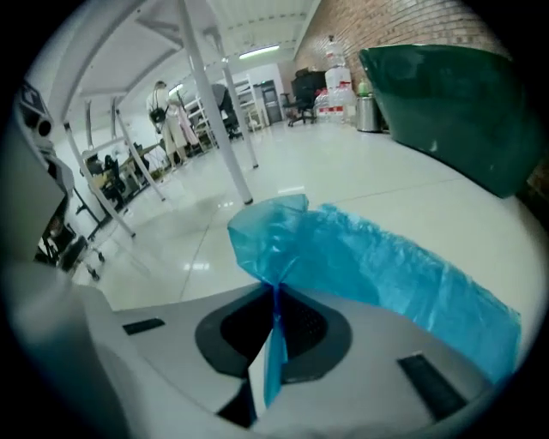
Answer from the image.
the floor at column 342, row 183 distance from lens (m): 0.352
